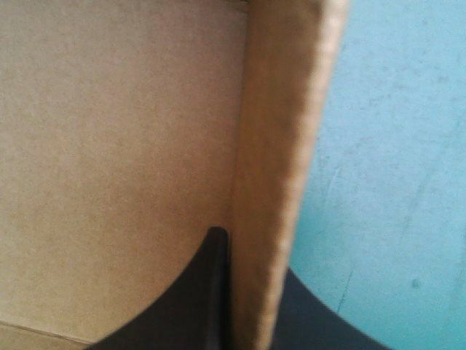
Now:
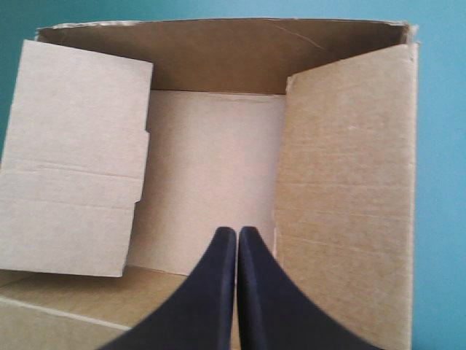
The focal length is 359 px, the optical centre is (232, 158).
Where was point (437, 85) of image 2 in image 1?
out of view
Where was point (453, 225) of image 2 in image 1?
out of view
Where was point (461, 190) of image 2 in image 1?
out of view
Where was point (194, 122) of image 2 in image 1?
out of view
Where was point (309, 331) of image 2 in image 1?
on the gripper
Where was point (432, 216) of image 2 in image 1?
out of view
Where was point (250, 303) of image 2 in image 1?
on the gripper
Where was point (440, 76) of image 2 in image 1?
out of view
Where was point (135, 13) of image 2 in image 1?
out of view
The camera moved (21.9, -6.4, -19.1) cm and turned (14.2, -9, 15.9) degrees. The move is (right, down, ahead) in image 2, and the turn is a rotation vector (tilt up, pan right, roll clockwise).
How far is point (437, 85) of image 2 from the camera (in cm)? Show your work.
In image 1: out of view, so can't triangulate
Depth ≈ 31.4 cm
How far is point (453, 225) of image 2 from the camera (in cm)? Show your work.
In image 1: out of view, so can't triangulate
Depth ≈ 29.0 cm
